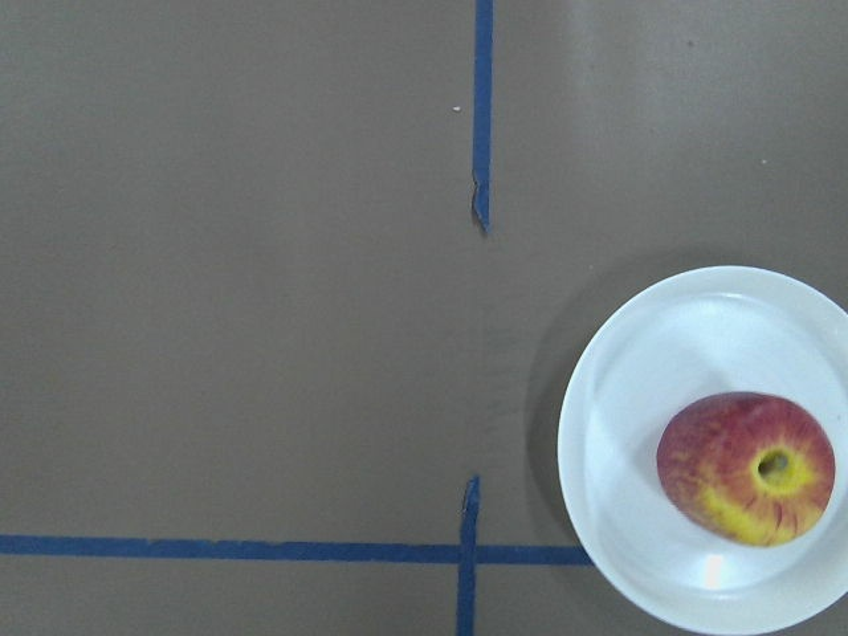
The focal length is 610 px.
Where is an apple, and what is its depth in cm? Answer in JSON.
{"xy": [746, 467], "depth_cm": 27.5}
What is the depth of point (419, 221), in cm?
33.7
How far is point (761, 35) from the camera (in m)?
0.353
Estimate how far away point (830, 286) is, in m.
0.346
